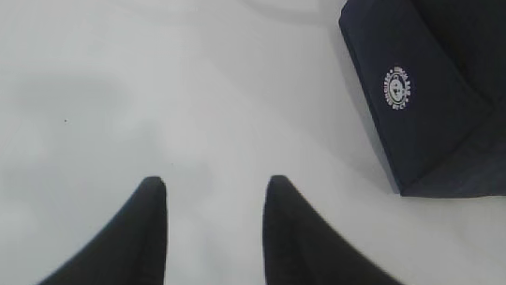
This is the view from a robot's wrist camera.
Is the lunch bag at [432, 47] higher or lower than the gripper's aim point in the wrist camera, and by what distance?

Up by 0.005 metres.

How far do I need to slide sideways to line up with the lunch bag at [432, 47]?

Right by 0.115 metres.

Would moving the gripper 0.3 metres in its pointing direction leave it still before the lunch bag at [432, 47]? Return a boolean.

False

